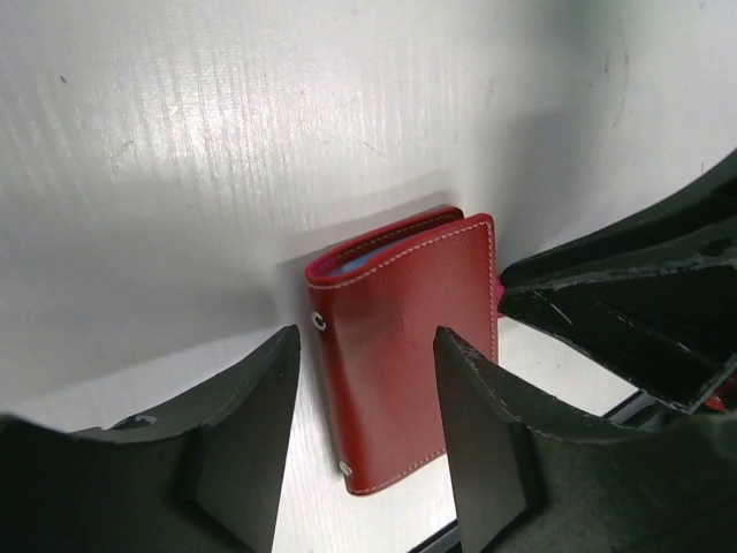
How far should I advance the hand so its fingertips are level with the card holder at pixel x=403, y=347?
Roughly 0.7 cm
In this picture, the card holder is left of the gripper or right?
Right
